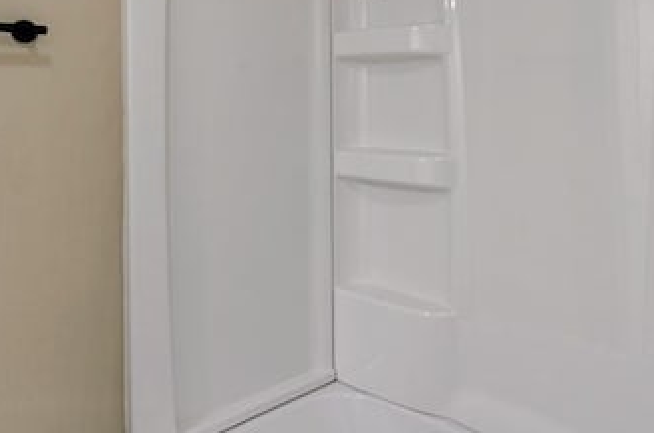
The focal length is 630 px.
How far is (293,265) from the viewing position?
1843 mm

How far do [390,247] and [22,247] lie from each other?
3.09ft

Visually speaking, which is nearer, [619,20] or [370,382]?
[619,20]

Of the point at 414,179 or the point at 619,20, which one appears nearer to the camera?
the point at 619,20

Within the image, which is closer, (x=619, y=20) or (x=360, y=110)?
(x=619, y=20)

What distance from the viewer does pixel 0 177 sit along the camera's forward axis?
133 cm

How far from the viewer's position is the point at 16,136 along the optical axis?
134 cm

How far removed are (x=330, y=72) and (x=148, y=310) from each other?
0.85m

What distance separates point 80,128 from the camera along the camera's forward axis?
1416 mm

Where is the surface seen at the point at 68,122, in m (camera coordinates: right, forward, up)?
(-0.56, 1.40, 0.21)

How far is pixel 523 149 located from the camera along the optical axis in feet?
4.90

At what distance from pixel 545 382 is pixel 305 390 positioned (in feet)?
2.34

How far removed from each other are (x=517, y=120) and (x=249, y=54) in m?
0.73

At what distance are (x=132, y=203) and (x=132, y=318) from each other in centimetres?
27

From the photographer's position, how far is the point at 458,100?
5.28 ft

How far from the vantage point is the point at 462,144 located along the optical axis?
1618 mm

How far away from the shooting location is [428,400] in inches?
68.6

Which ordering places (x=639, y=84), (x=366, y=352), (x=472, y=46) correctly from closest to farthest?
(x=639, y=84) → (x=472, y=46) → (x=366, y=352)

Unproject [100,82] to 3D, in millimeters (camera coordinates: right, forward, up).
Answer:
(-507, 1436, 306)

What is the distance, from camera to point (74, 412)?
1475mm

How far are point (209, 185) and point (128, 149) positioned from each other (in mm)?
236

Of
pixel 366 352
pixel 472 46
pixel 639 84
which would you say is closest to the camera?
pixel 639 84

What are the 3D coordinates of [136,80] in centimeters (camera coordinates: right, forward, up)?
(-44, 146, 32)
